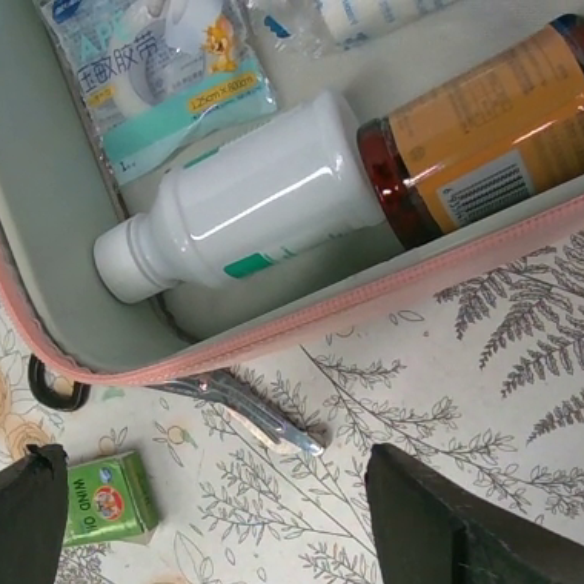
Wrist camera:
Query: If the arm picks up the white bottle seen at (269,195) and sets it down on the brown bottle seen at (555,108), is its sideways motion in the image leftward?
Result: no
Query: Once the image is turned upside down by a half-turn rotation, is the brown bottle seen at (555,108) on the right or left of the white bottle seen at (269,195)?
Result: left
